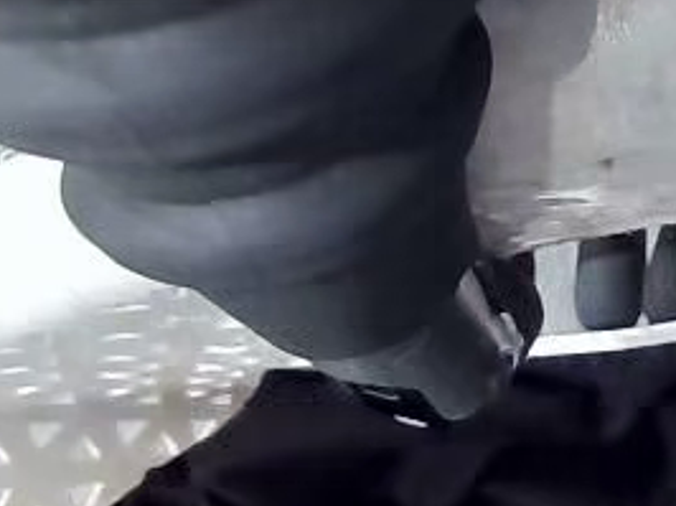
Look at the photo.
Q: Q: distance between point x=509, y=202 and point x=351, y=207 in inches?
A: ~1.1 inches
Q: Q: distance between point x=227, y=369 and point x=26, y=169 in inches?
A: ~2.8 inches
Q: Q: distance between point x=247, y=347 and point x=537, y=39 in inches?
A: ~4.3 inches
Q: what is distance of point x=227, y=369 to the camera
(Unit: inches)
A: ~6.9 inches
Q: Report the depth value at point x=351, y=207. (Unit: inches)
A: ~2.5 inches
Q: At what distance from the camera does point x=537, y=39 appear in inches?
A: ~2.7 inches
